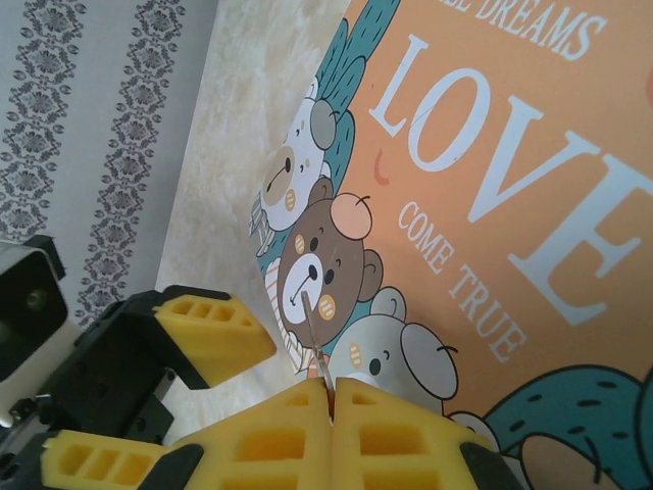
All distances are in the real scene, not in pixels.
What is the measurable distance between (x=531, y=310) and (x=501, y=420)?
2.1 cm

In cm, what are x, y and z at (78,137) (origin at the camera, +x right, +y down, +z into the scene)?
(-39.2, -17.6, 62.6)

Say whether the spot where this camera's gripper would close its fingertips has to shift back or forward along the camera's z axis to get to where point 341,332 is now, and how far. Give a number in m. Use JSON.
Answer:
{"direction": "forward", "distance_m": 0.024}

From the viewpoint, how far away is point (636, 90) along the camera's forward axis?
0.207 feet

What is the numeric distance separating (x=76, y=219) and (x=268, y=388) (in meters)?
0.533

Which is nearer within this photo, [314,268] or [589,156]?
[589,156]

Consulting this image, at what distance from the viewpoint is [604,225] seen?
6.4cm

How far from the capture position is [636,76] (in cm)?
6.3

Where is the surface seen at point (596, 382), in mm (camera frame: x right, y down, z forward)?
(42, 21, 62)

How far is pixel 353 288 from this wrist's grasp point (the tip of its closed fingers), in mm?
34

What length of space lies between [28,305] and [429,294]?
0.532 feet

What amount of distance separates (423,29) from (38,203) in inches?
27.59

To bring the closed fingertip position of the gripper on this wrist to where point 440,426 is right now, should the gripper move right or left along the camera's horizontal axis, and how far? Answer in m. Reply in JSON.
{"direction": "right", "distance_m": 0.019}

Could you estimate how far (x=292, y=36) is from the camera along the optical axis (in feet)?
1.185

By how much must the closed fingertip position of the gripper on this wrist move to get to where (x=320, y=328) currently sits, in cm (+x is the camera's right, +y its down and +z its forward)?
(-0.2, -1.1, 3.3)

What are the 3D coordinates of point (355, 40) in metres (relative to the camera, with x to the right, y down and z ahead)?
(0.010, -0.071, 0.135)

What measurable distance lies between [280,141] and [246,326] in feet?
0.651

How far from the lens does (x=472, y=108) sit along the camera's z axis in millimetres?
90

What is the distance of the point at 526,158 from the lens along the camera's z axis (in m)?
0.077

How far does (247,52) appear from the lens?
0.459 meters

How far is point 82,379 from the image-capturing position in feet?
0.606

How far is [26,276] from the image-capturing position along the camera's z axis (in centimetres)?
15.9

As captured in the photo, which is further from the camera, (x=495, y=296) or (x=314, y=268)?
(x=314, y=268)

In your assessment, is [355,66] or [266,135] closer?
[355,66]

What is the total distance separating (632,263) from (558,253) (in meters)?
0.011

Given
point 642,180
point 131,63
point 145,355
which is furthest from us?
point 131,63

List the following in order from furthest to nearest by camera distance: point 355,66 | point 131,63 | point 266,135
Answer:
point 131,63 > point 266,135 > point 355,66
